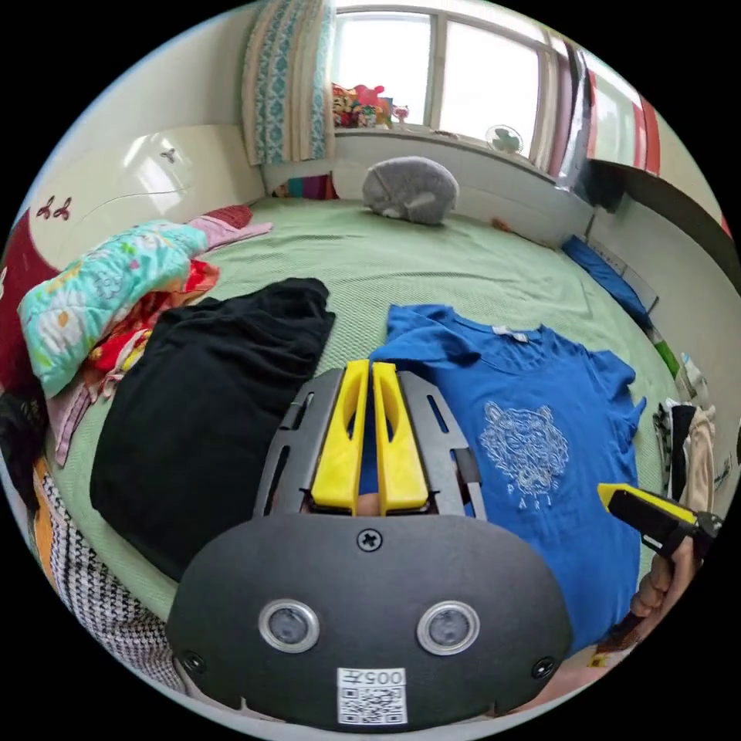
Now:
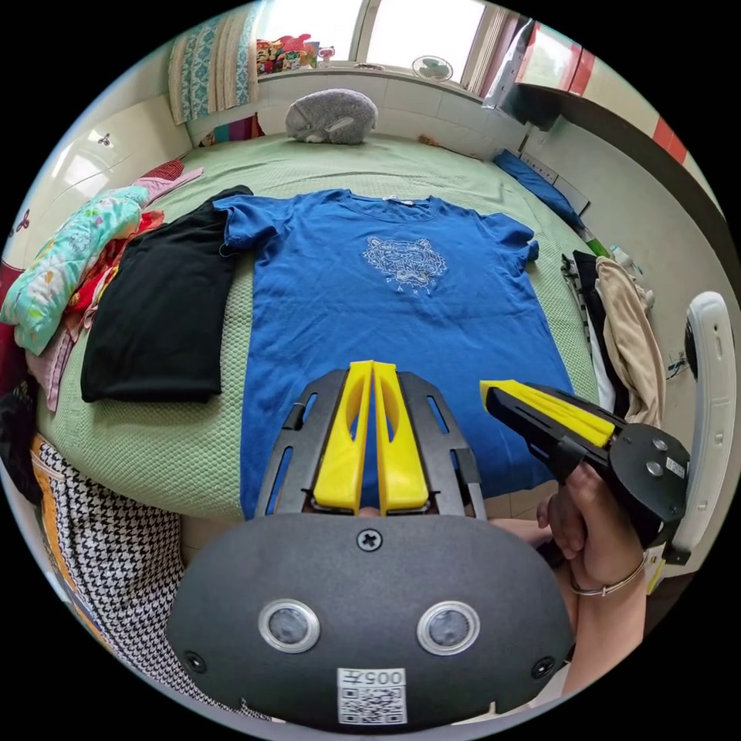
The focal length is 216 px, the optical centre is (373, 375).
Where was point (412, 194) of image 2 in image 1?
[518, 317]
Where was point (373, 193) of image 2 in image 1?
[477, 313]
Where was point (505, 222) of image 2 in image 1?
[615, 366]
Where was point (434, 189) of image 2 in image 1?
[533, 304]
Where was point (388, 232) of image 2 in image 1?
[506, 394]
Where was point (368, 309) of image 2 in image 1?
hidden
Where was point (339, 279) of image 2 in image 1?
hidden
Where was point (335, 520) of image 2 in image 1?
on the gripper
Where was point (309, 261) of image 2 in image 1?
hidden
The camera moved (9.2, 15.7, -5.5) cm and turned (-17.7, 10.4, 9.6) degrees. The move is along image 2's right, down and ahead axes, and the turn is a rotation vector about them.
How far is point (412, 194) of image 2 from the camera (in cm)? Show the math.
In image 1: (518, 317)
Lens distortion: too large to triangulate
Estimated depth ≈ 38.5 cm
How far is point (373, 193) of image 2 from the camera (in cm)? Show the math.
In image 1: (477, 313)
Lens distortion: too large to triangulate
Estimated depth ≈ 36.6 cm
